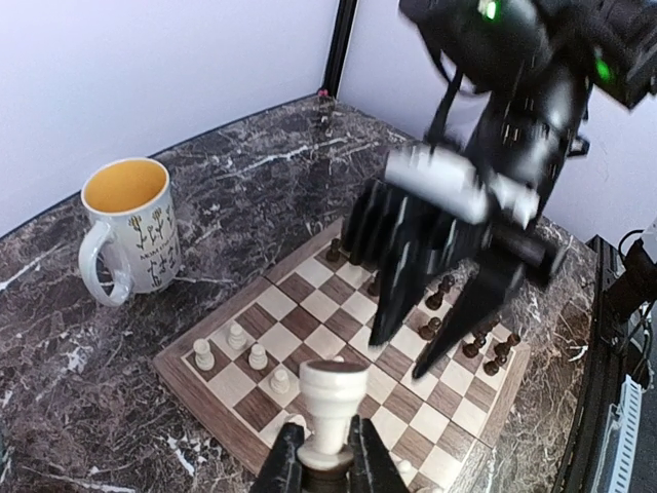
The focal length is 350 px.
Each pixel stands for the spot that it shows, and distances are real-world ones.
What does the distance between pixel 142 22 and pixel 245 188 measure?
299 mm

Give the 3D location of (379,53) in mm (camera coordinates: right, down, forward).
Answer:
(138, -452, 730)

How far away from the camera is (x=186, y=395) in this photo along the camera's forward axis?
26.2 cm

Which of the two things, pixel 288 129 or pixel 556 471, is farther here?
pixel 288 129

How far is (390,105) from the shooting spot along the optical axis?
2.577 feet

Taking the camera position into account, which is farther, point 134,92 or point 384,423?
point 134,92

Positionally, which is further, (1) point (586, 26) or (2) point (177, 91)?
(2) point (177, 91)

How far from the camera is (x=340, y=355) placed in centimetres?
31.2

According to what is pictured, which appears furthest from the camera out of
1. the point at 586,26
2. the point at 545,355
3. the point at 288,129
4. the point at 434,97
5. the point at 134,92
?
the point at 434,97

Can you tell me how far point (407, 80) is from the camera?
724 mm

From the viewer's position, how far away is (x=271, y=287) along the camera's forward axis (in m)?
0.35

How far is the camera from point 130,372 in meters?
0.29

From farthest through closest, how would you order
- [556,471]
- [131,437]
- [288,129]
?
[288,129] → [556,471] → [131,437]

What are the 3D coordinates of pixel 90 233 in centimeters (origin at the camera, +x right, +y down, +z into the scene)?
(-19.5, -1.2, 25.6)

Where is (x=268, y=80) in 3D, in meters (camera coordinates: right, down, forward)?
(-0.107, -0.348, 0.673)

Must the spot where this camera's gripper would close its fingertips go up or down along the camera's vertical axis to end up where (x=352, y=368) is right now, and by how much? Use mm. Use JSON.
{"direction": "up", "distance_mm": 26}

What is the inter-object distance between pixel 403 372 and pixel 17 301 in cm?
43.1

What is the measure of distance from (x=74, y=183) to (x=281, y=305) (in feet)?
1.27

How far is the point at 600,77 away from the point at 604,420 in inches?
16.19

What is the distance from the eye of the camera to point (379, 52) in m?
0.73

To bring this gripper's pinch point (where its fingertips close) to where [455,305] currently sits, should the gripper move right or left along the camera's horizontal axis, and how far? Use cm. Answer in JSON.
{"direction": "right", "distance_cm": 6.7}

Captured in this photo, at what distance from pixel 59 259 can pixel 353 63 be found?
755mm

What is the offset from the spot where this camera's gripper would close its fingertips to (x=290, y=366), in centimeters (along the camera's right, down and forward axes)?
(-2.9, 5.0, 20.6)

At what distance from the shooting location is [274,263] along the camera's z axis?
1.340 ft

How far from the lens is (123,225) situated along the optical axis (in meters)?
0.27

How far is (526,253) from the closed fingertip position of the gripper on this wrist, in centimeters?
12.7

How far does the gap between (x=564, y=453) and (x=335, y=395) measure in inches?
15.52
